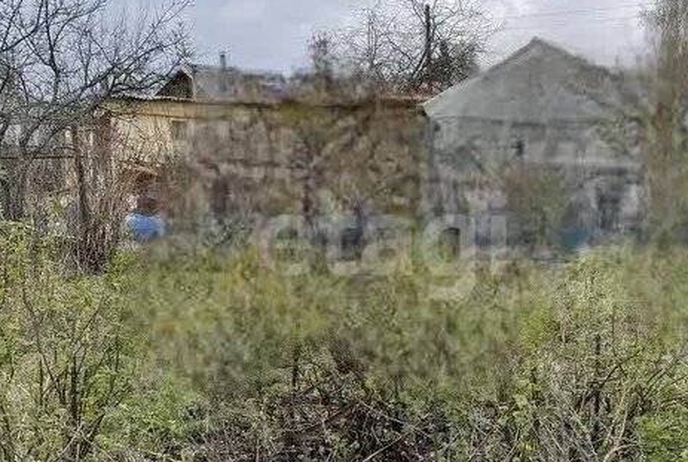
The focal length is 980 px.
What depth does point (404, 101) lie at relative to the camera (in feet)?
13.8

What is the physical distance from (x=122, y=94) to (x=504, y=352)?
642 cm

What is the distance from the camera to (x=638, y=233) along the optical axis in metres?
4.99

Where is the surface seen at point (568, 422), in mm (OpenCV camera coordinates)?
(709, 605, 3046)

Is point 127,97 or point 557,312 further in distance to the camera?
point 127,97

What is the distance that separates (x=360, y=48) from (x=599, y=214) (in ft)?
4.63

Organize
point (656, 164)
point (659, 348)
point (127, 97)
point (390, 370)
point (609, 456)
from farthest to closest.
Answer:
point (127, 97) → point (656, 164) → point (390, 370) → point (659, 348) → point (609, 456)

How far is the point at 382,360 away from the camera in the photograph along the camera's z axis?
3.99m

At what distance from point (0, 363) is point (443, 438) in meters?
1.56

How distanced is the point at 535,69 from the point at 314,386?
1.59 meters

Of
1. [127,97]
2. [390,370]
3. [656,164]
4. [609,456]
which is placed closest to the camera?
[609,456]

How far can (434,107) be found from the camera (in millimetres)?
4218

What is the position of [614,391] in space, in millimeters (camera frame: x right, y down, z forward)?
(917, 543, 3268)

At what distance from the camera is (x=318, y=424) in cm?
409

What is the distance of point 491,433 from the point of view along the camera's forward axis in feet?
10.4

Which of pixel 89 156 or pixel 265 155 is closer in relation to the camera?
pixel 265 155

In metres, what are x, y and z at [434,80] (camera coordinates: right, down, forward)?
(0.41, -0.67, 4.48)

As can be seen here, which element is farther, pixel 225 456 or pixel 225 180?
pixel 225 180

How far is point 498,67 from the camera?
4.07m

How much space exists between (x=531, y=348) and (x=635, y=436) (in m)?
0.47

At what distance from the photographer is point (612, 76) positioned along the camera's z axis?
3938 mm

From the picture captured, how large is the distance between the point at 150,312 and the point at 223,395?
538mm

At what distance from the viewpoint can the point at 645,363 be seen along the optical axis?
3.28 metres
